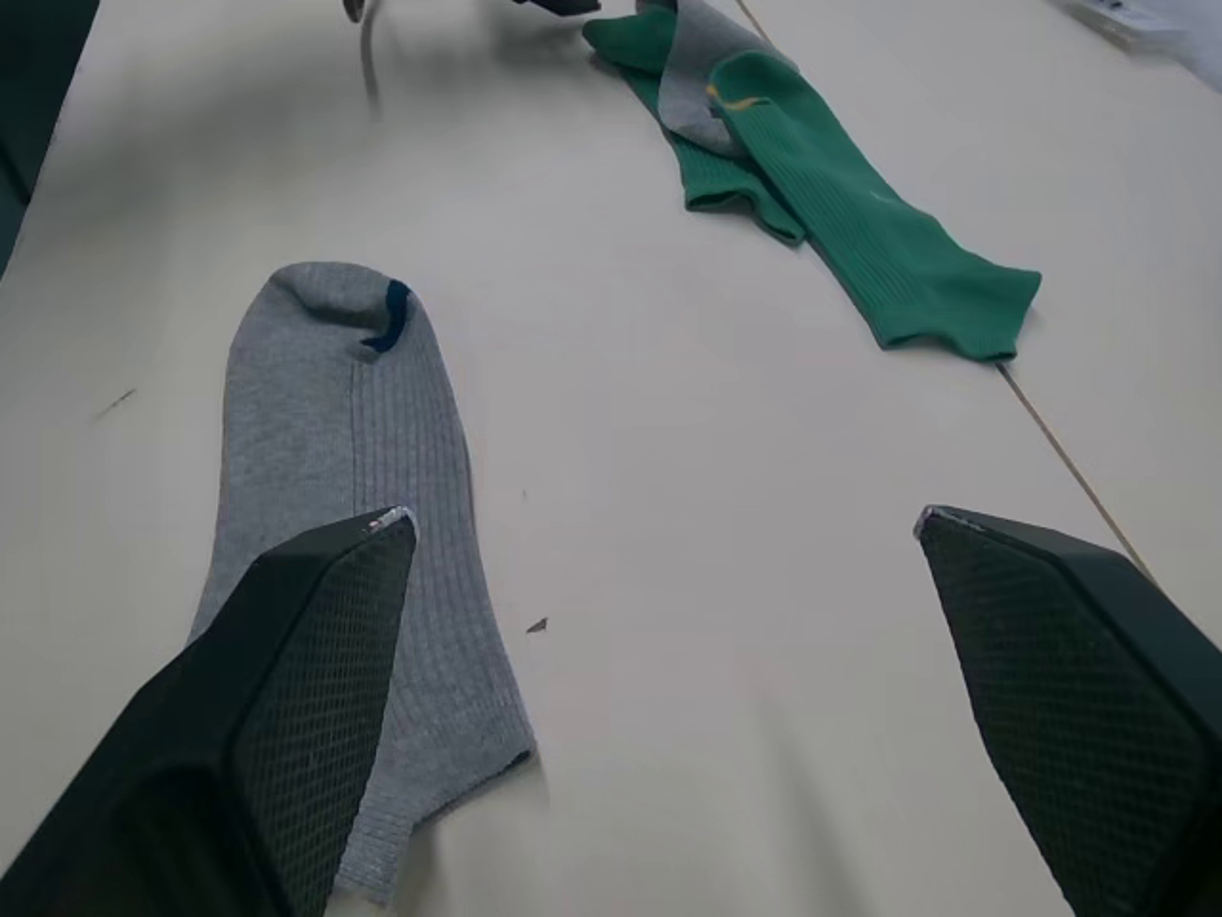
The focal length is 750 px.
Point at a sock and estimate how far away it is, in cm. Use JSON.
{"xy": [913, 285], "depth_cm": 35.4}
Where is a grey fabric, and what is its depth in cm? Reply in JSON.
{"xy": [340, 428], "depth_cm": 24.5}
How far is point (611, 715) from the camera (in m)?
0.212
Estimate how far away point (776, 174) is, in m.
0.381
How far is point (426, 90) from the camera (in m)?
0.396
